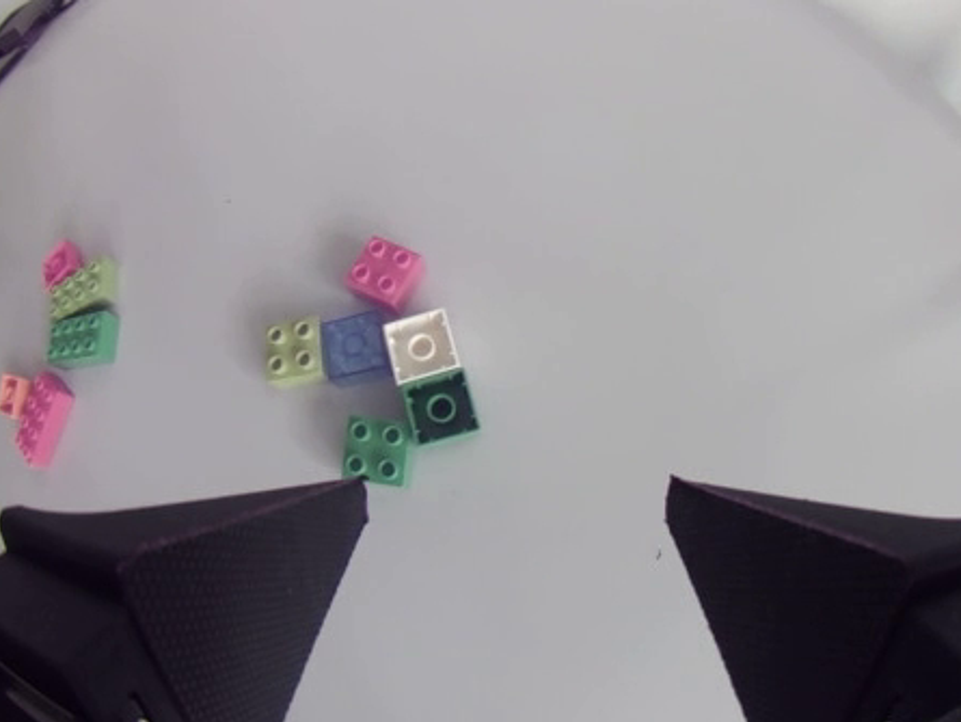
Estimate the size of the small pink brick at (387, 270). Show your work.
Physical span ~ 3.1 cm
Edges: (372, 301), (399, 247)
Span in pixels = sqrt((399 - 372)**2 + (301 - 247)**2) = 60 px
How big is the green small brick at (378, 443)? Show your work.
Physical span ~ 2.9 cm
Edges: (373, 480), (382, 420)
Span in pixels = sqrt((382 - 373)**2 + (480 - 420)**2) = 61 px
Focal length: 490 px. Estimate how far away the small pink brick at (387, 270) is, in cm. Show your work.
Depth = focal length * physical span / span in pixels = 490 * 3.1 / 60 = 25.3 cm
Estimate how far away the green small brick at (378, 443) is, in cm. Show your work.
Depth = focal length * physical span / span in pixels = 490 * 2.9 / 61 = 23.3 cm
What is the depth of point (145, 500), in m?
0.224
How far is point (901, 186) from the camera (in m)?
0.309
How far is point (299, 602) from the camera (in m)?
0.079
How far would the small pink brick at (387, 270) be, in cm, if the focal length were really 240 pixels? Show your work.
Depth = focal length * physical span / span in pixels = 240 * 3.1 / 60 = 12.4 cm
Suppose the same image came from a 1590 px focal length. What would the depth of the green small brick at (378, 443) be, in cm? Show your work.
Depth = focal length * physical span / span in pixels = 1590 * 2.9 / 61 = 75.6 cm
